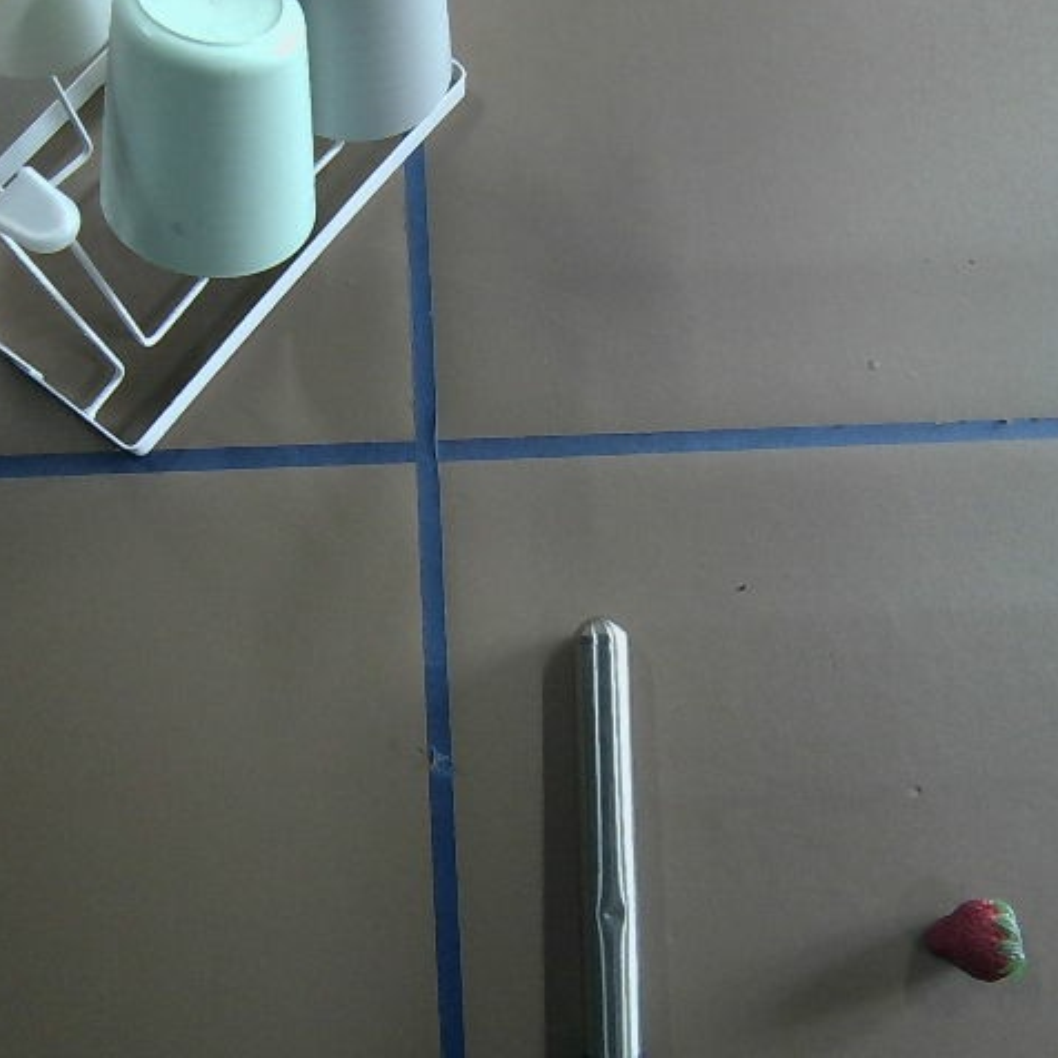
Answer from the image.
Prompt: Teleop here, how wide is the strawberry so I can set the jaws in centimetres? Number only.
Response: 3.2

Prompt: Tell me the distance from the camera to the cup rack. (Unit: centimetres) Number only.
Response: 44.7

